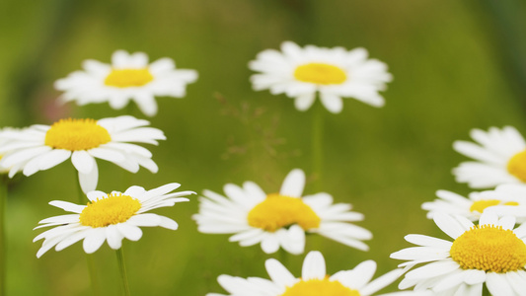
[INFO] the yellow pollen disc @ (282,213) longest dimension: 20mm
[INFO] approx. length of the daisy flower @ (278,216): 50mm
[INFO] the white petal @ (67,206) or the yellow pollen disc @ (282,213) in front: The white petal
